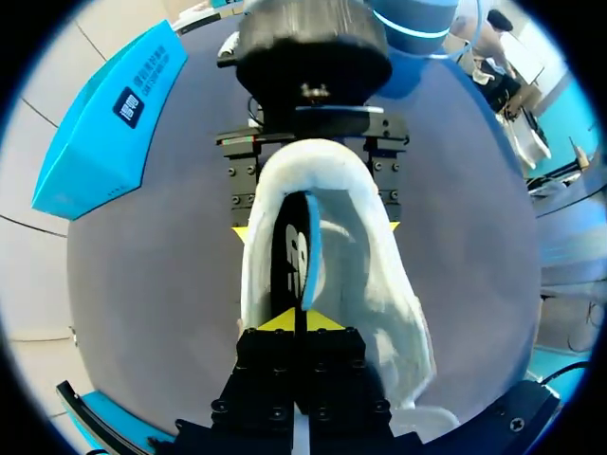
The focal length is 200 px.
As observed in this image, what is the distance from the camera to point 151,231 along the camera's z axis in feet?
0.650

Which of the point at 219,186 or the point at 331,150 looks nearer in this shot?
the point at 331,150

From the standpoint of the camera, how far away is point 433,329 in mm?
161

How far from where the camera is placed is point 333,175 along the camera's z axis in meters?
0.082

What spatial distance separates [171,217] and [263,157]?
0.128 metres

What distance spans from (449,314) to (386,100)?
27.8 centimetres

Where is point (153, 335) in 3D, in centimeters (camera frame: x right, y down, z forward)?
(-18.6, 12.9, 17.5)

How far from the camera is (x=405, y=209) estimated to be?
18.5 cm

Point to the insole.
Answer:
(302,251)

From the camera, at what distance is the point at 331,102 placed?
100 millimetres

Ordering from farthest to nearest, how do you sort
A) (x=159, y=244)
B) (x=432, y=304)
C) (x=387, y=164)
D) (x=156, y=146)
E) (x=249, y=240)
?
(x=156, y=146)
(x=159, y=244)
(x=432, y=304)
(x=387, y=164)
(x=249, y=240)

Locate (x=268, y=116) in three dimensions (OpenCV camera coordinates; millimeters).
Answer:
(-22, -78, 118)

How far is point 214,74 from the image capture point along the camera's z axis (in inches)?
9.67

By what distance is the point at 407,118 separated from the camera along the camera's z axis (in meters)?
0.206

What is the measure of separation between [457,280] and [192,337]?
29.9 cm

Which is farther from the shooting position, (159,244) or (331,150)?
(159,244)

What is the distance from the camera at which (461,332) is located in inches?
6.15

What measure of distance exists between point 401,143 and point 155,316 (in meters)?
0.300
